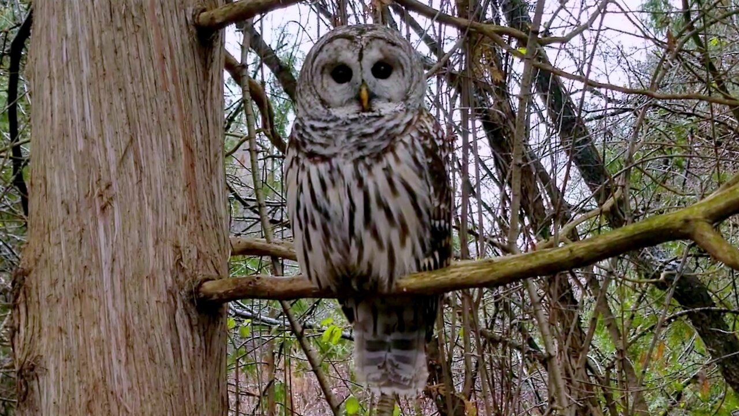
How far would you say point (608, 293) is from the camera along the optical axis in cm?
404

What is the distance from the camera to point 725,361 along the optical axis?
14.0 ft

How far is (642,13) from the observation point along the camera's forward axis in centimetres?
373

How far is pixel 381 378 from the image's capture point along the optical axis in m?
2.58

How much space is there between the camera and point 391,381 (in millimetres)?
2574

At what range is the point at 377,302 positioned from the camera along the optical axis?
2461 millimetres

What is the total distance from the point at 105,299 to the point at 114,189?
30 cm

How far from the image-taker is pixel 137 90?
2.03 m

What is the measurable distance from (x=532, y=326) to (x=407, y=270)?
1865mm

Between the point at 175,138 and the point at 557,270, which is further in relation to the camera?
the point at 175,138

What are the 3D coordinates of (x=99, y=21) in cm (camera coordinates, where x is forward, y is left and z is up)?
(204, 76, 52)

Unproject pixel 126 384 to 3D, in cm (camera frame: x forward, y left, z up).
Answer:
(191, 64, -46)

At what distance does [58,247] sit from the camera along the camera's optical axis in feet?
6.49

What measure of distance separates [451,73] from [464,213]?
0.73m

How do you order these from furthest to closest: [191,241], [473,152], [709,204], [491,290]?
[491,290] > [473,152] > [191,241] > [709,204]

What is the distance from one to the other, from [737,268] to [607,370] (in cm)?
251

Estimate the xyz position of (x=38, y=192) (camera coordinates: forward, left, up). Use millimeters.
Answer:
(2033, 930, 43)

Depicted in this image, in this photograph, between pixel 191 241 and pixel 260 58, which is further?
pixel 260 58

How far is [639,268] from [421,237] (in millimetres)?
2147

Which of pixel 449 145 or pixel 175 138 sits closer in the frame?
pixel 175 138

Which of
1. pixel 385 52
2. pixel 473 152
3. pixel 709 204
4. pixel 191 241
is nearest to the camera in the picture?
pixel 709 204

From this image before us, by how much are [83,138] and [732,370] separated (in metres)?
3.90

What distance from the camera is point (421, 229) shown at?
91.1 inches
